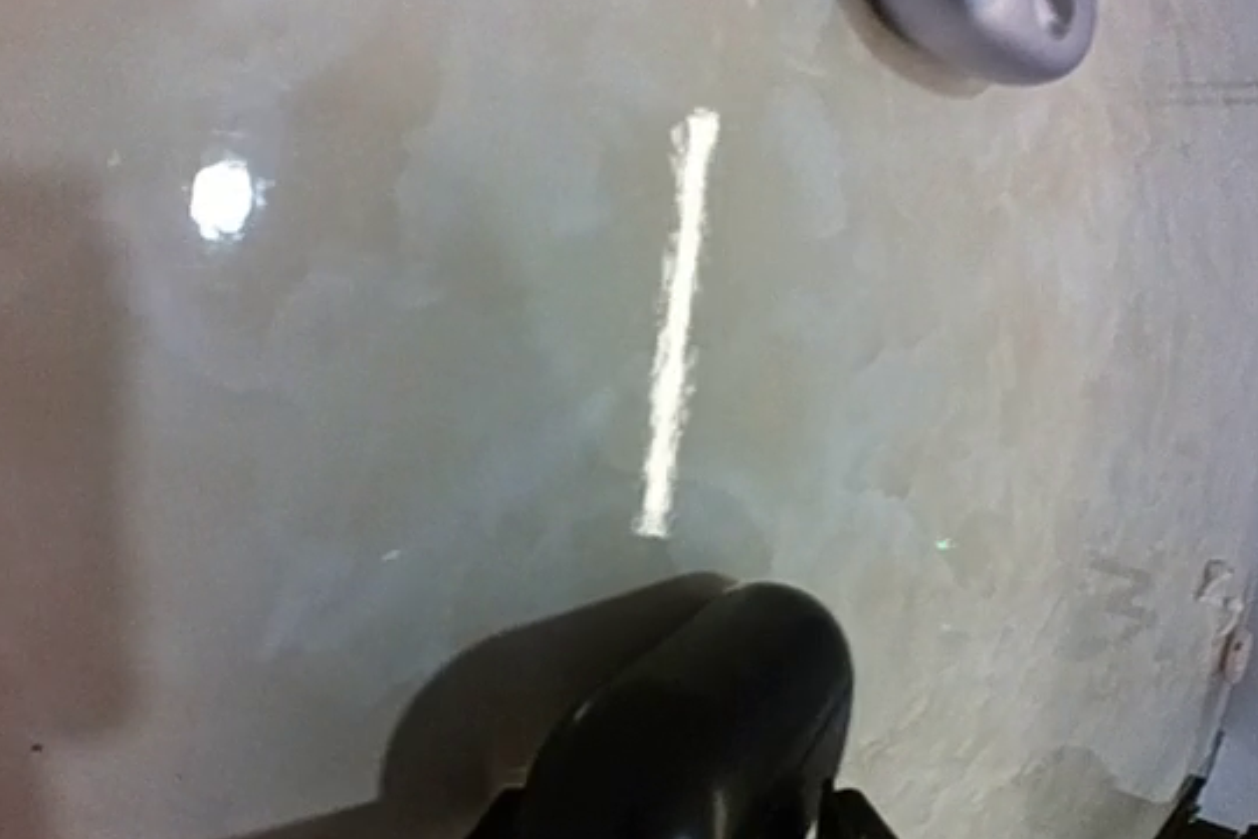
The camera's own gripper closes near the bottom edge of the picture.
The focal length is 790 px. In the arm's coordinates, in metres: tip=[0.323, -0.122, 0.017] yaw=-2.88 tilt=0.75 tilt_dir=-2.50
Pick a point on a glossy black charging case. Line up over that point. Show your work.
Glossy black charging case: at (686, 781)
Going straight down, the gripper lands at: (680, 828)
Error right in the picture ≈ -0.011 m
Error up in the picture ≈ 0.021 m
Picture right, in the arm's axes = (cos(yaw), sin(yaw)) = (cos(-2.88), sin(-2.88)) = (-0.966, -0.259)
Picture up, in the arm's axes = (-sin(yaw), cos(yaw)) = (0.259, -0.966)
Move = error right * picture right + error up * picture up = -0.011 * (-0.966, -0.259) + 0.021 * (0.259, -0.966) = (0.016, -0.017) m
New position = tip + move = (0.323, -0.122) + (0.016, -0.017) = (0.339, -0.139) m
Length of the move = sqrt(0.016^2 + (-0.017)^2) = 0.023 m
Lined up before moving (within 0.02 m)? 0.023 >= 0.02, so no
